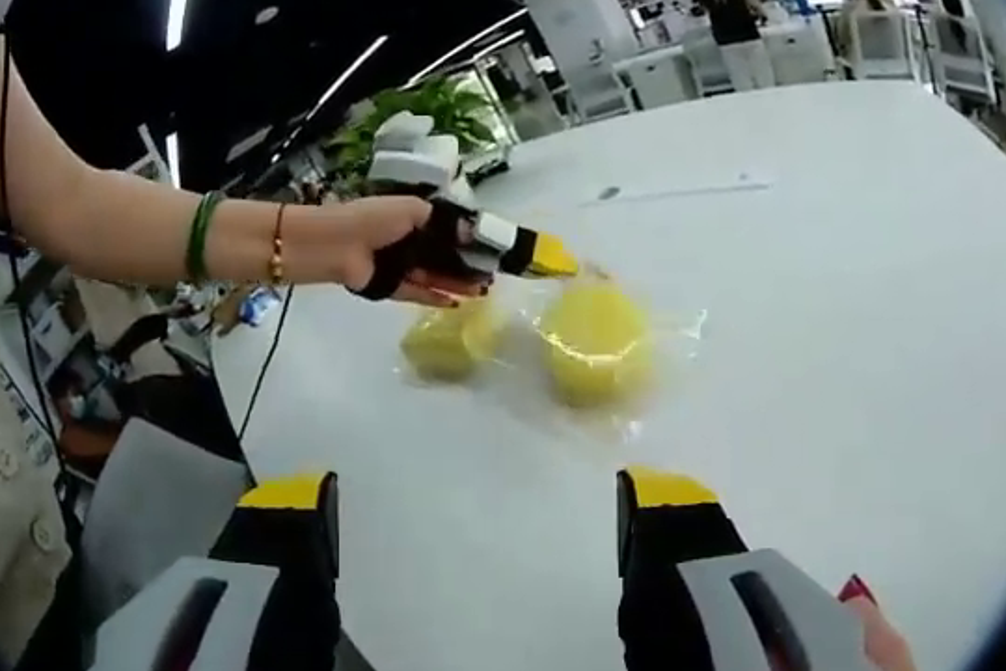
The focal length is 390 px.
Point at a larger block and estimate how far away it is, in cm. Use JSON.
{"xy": [595, 343], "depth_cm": 25.8}
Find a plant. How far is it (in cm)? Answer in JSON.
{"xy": [446, 105], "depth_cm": 80.0}
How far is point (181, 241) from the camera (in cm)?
23.9
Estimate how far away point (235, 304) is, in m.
1.255
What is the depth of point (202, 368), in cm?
107.0
